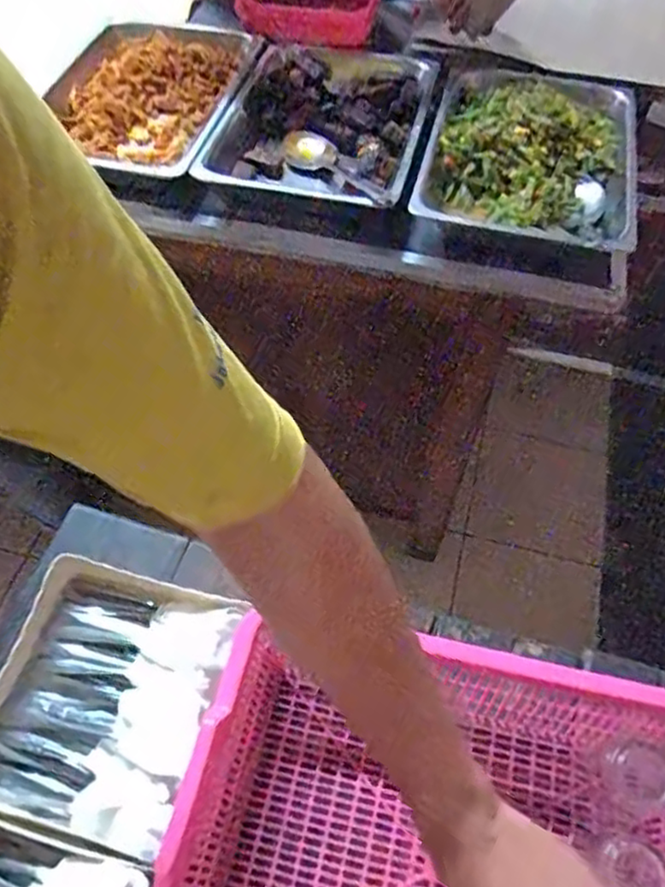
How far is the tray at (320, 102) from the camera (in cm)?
95.3
